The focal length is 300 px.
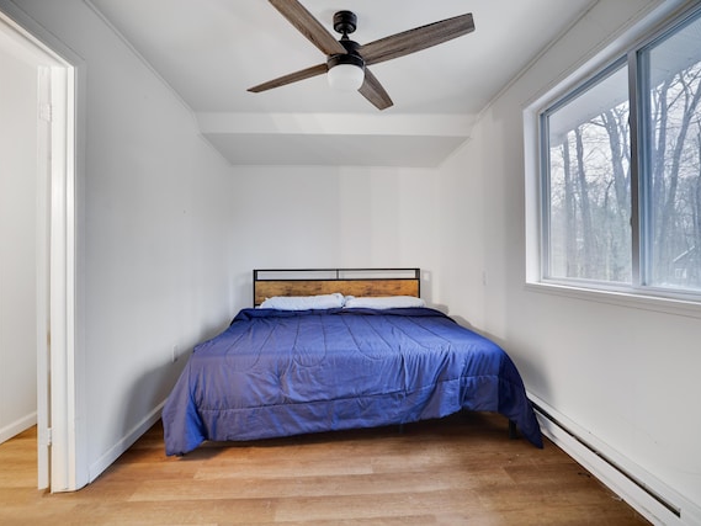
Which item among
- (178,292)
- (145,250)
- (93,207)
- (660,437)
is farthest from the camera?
(178,292)

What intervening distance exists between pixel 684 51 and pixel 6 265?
373cm

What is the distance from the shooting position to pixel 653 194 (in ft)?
4.53

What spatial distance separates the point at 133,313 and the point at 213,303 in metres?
1.23

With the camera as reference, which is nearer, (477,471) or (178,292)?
(477,471)

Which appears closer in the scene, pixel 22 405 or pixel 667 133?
pixel 667 133

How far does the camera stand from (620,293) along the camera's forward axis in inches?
56.9

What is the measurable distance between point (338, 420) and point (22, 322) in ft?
7.07

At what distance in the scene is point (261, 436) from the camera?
5.61 ft

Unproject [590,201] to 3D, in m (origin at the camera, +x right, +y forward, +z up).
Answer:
(1.39, 1.74, 0.36)

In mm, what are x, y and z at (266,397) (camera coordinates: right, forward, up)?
(-475, 1716, -763)

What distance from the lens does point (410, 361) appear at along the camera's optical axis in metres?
1.82

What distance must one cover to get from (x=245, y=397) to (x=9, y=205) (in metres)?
1.94

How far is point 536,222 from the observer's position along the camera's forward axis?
2.09m

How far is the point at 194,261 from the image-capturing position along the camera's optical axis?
2634 mm

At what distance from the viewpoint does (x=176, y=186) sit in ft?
7.68

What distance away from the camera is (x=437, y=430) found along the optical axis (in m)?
2.01

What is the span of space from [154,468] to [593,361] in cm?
241

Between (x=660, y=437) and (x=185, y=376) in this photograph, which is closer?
(x=660, y=437)

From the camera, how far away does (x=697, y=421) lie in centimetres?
115

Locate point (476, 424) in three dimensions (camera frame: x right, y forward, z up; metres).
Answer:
(0.86, 2.07, -1.11)

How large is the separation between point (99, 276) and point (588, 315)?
8.51 feet

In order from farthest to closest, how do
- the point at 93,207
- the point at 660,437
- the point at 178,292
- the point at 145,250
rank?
1. the point at 178,292
2. the point at 145,250
3. the point at 93,207
4. the point at 660,437
